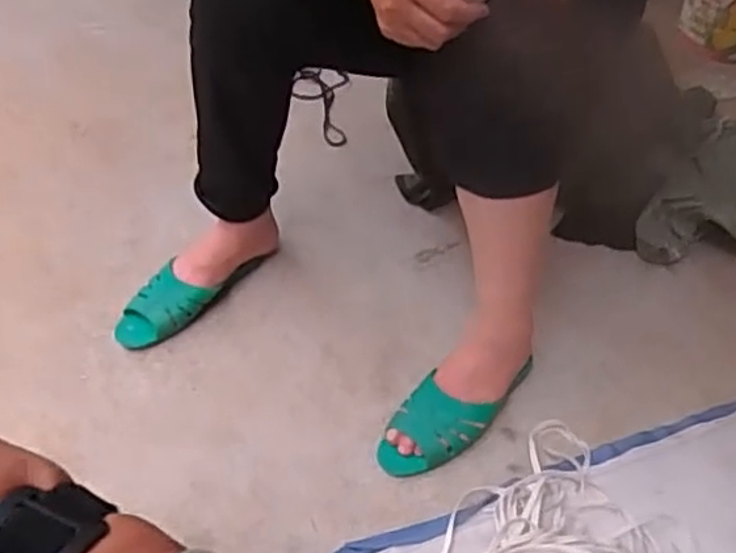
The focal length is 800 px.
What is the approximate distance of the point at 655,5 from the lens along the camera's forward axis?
5.246 ft

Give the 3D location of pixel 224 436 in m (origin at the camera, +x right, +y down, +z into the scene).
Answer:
(-0.166, 0.189, 0.949)

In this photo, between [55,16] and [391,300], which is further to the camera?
[55,16]

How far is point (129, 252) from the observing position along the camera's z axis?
47.16 inches

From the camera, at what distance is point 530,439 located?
36.58 inches

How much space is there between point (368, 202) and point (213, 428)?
1.544ft

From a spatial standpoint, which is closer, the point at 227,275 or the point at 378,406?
the point at 378,406

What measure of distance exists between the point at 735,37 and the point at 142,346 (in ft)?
3.620

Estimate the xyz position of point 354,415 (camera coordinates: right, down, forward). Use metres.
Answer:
(-0.015, 0.171, 0.980)

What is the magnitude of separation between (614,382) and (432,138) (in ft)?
1.462

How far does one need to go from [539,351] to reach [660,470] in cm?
22.3

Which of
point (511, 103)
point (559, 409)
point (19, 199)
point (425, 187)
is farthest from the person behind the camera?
point (19, 199)

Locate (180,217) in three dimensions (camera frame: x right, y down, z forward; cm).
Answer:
(-28.0, -8.7, 124.3)

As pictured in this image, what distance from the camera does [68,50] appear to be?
1.717 m

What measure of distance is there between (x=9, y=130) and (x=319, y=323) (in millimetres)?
778

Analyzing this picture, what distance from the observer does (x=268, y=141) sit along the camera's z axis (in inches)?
40.23

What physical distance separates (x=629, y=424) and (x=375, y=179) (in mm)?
583

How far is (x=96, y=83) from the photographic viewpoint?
1.619 meters

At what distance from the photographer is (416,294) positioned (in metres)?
1.130

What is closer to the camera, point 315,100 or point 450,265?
point 450,265

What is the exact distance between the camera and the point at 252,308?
3.740ft

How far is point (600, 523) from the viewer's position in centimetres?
83.2

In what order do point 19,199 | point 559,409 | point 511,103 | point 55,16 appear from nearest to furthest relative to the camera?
point 559,409, point 511,103, point 19,199, point 55,16
